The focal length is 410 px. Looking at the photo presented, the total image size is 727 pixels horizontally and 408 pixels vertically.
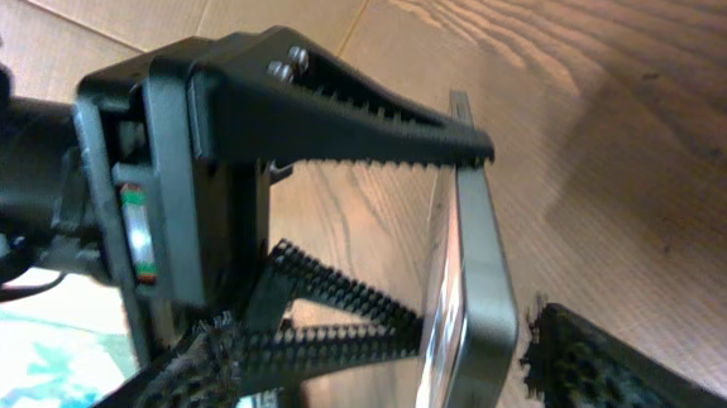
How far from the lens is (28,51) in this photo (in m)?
0.647

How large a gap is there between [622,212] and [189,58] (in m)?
0.206

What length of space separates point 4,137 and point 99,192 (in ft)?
0.144

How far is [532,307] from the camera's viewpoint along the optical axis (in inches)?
9.05

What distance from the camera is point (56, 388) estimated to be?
3.445ft

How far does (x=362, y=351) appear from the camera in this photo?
0.480 feet

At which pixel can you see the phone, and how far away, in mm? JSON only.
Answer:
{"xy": [479, 265], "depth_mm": 70}

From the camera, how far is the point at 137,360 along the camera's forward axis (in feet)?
0.416

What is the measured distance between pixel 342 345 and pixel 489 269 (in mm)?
91

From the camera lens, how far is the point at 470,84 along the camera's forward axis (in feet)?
1.147

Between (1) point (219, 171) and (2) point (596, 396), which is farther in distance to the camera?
(1) point (219, 171)

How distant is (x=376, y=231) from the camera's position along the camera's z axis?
0.409m

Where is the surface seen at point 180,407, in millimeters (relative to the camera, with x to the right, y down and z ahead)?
(-34, 37, 75)

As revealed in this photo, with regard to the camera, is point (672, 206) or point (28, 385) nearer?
point (672, 206)

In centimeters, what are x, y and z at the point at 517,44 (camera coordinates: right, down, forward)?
(11.9, -12.3, 31.3)

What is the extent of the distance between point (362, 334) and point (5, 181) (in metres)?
0.117

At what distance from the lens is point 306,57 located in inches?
4.77

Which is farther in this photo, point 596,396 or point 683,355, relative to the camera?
point 683,355
